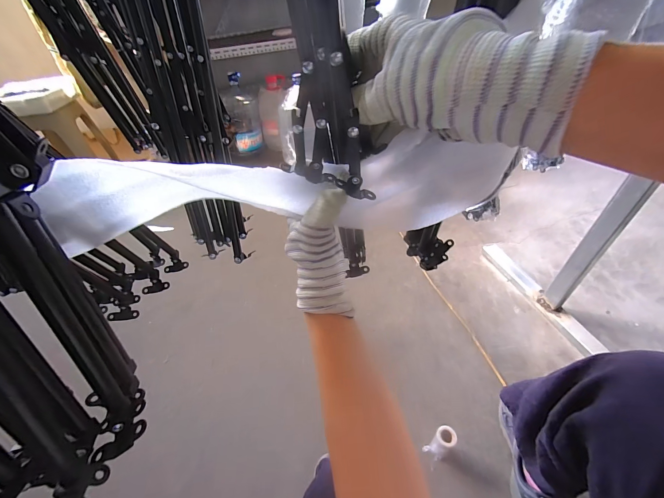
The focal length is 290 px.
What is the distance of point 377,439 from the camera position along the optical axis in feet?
0.782

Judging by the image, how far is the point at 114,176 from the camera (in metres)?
0.218

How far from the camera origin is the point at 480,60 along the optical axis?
0.404 feet

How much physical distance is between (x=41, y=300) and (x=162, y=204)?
15.3 cm

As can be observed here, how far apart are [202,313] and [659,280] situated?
1.542m

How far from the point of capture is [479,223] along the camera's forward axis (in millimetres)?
1263

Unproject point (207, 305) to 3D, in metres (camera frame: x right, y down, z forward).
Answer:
(-0.430, 0.197, 1.009)

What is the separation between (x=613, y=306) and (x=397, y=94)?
3.927 feet

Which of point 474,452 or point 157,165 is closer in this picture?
point 157,165

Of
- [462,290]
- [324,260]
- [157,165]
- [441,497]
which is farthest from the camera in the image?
[462,290]

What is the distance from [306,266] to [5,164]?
184mm

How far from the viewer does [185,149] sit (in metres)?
0.358

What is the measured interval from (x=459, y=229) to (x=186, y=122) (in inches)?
47.31

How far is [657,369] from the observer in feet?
1.064

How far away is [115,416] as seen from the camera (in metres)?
0.176

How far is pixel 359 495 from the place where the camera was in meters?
0.223

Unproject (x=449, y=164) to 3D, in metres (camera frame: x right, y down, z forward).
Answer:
(0.098, -0.070, 0.241)

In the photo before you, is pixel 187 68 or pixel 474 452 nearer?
pixel 187 68

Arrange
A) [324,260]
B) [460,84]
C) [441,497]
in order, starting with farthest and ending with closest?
[441,497] > [324,260] > [460,84]

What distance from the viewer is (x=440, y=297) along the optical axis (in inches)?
39.10

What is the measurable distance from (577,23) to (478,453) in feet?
2.629

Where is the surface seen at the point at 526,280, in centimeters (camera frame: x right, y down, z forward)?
(66.6, 10.8, 99.5)

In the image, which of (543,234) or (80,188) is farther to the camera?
(543,234)
